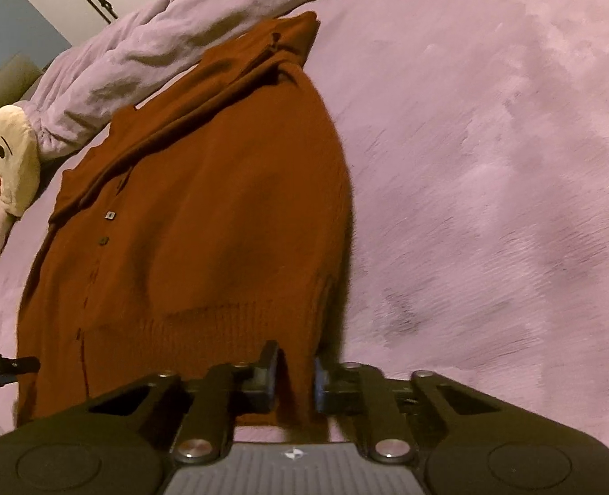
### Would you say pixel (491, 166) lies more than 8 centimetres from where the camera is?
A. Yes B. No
A

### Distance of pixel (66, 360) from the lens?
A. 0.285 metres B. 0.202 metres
B

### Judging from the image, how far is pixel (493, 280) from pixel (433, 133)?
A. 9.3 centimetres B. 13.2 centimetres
A

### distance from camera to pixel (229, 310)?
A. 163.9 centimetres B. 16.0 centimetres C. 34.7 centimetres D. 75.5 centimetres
B

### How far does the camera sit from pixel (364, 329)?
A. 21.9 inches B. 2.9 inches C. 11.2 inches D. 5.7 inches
D

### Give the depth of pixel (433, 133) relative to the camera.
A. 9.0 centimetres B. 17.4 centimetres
B

